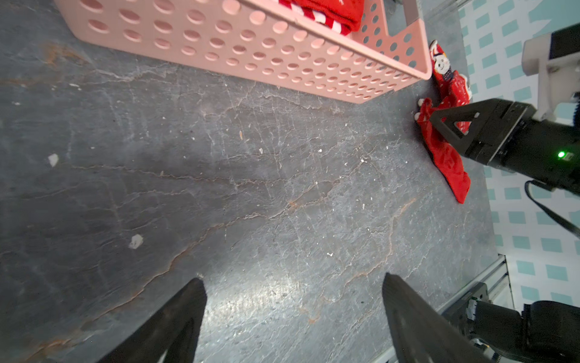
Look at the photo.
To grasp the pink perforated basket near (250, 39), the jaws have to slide left.
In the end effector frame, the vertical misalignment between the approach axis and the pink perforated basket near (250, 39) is 4.0 inches up.
